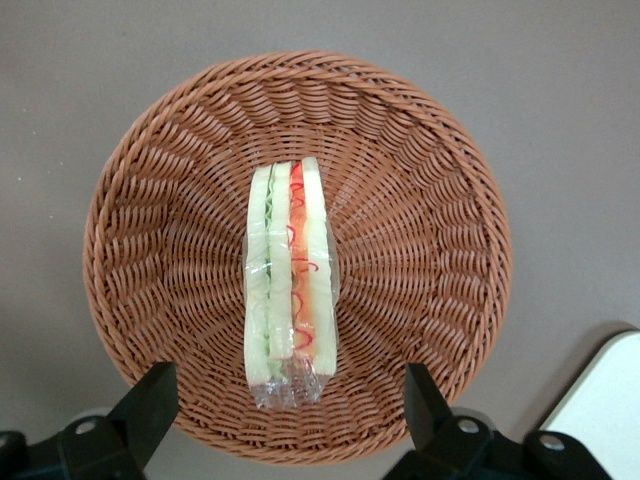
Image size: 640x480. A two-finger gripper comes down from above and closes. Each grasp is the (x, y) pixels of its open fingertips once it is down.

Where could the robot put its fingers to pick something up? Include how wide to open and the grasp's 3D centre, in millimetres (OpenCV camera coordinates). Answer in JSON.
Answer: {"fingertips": [[230, 317], [350, 292]], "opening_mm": 71, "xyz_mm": [-19, 34, 222]}

